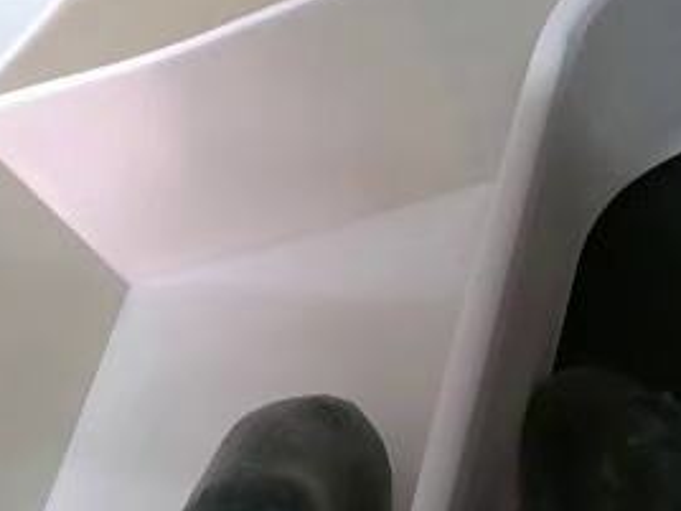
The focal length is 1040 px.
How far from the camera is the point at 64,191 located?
13.8 cm

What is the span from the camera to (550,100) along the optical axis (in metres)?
0.096

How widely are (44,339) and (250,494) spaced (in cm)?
7.5

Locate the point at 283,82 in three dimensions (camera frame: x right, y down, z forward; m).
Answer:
(-0.006, -0.020, 0.123)

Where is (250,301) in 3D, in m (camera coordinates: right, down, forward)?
(-0.012, 0.006, 0.147)

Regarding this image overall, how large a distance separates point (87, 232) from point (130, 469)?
0.033 meters

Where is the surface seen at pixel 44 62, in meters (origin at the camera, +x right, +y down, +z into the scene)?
(-0.036, -0.024, 0.131)

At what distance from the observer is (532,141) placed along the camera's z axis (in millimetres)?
94

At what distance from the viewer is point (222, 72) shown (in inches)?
4.78

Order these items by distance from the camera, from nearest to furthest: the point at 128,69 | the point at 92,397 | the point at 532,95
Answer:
the point at 532,95 → the point at 128,69 → the point at 92,397

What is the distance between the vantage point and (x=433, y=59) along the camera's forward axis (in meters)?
0.120

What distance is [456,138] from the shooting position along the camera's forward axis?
0.431ft

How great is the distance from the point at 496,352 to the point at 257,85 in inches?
1.98

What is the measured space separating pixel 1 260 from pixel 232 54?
1.61 inches

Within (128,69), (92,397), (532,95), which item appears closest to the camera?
(532,95)

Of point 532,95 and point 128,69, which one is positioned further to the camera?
point 128,69

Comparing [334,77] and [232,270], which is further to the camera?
[232,270]

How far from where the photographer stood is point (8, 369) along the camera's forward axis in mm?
135

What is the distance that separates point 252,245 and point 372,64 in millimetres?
39

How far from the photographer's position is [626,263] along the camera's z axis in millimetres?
130

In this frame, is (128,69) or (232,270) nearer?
(128,69)

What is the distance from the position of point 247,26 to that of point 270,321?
0.144ft

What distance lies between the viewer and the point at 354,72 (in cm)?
12.2
